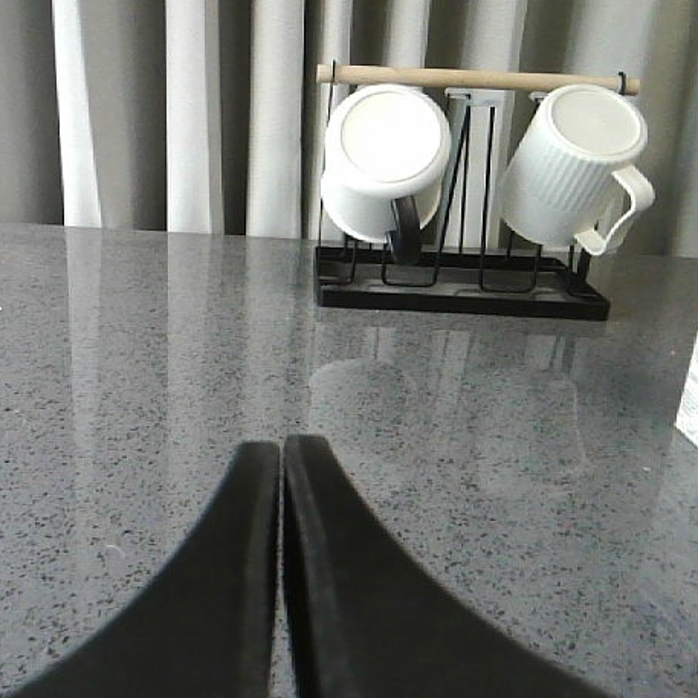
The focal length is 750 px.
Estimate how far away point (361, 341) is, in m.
0.513
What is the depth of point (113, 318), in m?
0.534
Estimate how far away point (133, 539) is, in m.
0.304
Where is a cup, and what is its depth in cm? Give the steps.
Location: (582, 141)
Opposite edges: (548, 245), (624, 99)
Apparent span = sqrt((624 - 548)^2 + (245 - 99)^2) = 165 px
Real span: about 11.5 cm
Depth = focal length * real span / apparent span = 750 * 11.5 / 165 = 52.3 cm
